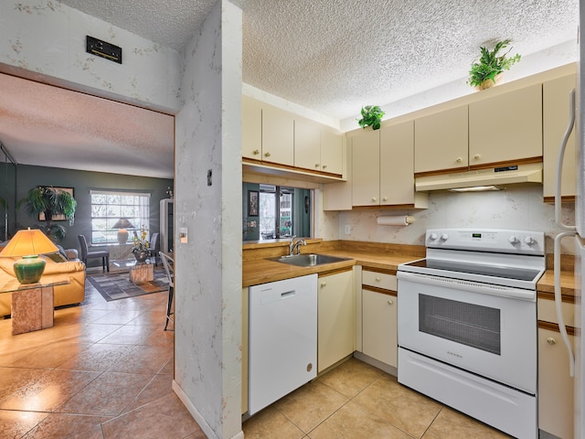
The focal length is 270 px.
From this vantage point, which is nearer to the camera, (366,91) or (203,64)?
(203,64)

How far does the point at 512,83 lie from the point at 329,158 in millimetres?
1464

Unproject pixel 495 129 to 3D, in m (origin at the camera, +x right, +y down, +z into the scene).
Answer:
(1.45, -0.64, 1.95)

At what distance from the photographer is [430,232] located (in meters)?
2.44

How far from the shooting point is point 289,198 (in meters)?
3.23

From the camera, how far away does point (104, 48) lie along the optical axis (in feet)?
5.09

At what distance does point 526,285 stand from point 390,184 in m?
1.27

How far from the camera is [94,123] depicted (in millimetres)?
3473

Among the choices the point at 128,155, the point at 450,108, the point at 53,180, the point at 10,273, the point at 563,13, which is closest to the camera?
the point at 563,13

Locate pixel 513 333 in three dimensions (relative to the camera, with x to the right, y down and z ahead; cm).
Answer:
(130, 67, 161)

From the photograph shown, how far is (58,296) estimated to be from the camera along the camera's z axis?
3.69 m

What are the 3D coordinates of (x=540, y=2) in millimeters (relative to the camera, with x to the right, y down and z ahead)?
(1400, -1225, 1542)

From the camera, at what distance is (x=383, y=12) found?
1608mm

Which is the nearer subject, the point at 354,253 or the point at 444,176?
the point at 444,176

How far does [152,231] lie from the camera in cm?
772

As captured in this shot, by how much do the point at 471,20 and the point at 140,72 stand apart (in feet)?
6.79

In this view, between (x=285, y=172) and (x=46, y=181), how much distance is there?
6.81 meters

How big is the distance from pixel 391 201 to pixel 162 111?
2015 millimetres

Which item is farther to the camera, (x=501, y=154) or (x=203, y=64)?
(x=501, y=154)

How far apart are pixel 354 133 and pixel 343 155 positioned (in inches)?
9.7

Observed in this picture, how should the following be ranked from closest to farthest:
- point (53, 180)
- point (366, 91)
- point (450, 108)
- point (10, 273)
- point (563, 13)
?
point (563, 13)
point (450, 108)
point (366, 91)
point (10, 273)
point (53, 180)

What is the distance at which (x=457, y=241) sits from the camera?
2266 mm

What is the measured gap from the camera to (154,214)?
7738 mm
